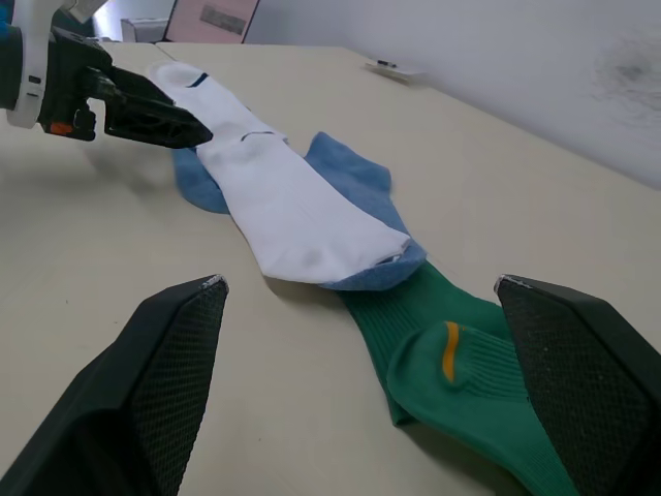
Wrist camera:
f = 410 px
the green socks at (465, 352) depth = 201 millimetres.
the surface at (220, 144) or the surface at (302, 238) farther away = The surface at (220, 144).
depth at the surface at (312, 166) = 349 millimetres.
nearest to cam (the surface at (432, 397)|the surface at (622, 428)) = The surface at (622, 428).
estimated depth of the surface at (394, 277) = 224 millimetres.
